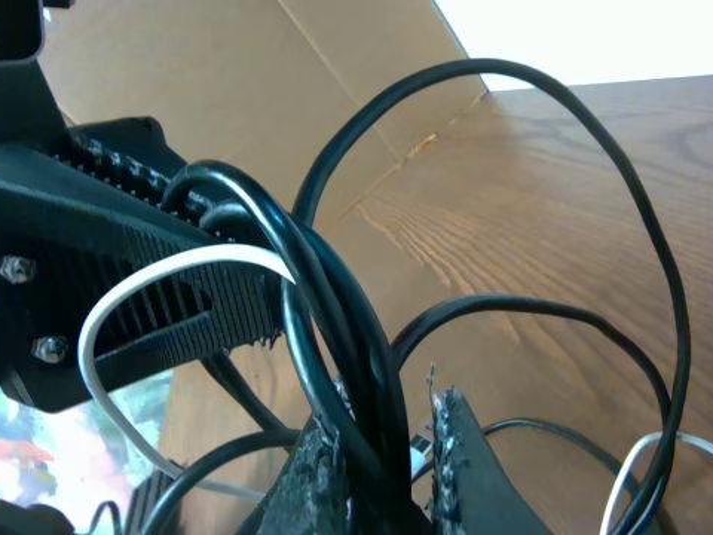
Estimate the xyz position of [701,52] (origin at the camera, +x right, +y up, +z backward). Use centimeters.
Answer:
(35.4, 22.0, -47.1)

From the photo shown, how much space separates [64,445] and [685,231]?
1.07m

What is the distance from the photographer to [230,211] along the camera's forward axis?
10.6 centimetres

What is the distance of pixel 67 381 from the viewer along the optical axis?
4.71 inches

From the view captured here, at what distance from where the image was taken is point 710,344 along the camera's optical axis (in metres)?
0.28

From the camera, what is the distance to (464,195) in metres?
0.65

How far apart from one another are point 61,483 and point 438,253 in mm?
895

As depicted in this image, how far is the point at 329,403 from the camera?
0.264 ft

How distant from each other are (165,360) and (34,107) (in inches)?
3.12

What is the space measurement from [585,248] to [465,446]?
0.39 metres

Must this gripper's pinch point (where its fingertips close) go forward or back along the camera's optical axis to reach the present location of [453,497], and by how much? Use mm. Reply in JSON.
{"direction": "back", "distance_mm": 33}

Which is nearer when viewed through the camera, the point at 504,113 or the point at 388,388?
the point at 388,388

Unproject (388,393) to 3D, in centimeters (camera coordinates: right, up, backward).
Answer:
(0.6, -2.2, -8.5)

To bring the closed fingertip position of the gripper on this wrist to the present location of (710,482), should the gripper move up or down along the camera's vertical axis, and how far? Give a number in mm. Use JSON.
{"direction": "down", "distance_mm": 71}

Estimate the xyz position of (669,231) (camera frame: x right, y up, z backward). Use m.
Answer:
(0.244, 0.028, -0.361)

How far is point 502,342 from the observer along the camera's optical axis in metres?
0.39

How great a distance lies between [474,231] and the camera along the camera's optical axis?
0.56 m

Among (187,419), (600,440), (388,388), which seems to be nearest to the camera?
(388,388)

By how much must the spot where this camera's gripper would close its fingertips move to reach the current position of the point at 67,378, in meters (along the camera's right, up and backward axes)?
(-0.074, 0.008, -0.025)

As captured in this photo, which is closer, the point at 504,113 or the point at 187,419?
the point at 187,419

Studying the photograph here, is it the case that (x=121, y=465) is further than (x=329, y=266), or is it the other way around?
(x=121, y=465)

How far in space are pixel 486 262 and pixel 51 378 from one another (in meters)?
0.43

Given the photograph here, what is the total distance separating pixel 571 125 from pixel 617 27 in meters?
0.12

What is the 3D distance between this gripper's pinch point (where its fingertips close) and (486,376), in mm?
306

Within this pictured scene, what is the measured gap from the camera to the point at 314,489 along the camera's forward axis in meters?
0.07

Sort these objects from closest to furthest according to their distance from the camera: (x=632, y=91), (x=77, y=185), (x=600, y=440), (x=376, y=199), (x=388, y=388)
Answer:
(x=388, y=388), (x=77, y=185), (x=600, y=440), (x=632, y=91), (x=376, y=199)

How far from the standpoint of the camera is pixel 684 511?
0.23 m
